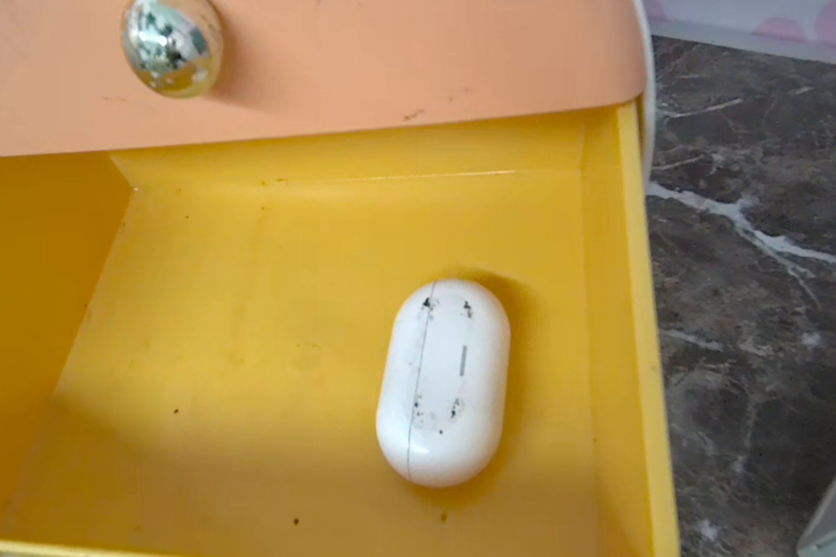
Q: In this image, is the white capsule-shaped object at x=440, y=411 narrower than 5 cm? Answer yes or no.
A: yes
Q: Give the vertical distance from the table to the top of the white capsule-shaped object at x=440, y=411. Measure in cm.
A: about 12.5 cm
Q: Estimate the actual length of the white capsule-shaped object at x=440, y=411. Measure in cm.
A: about 6.3 cm
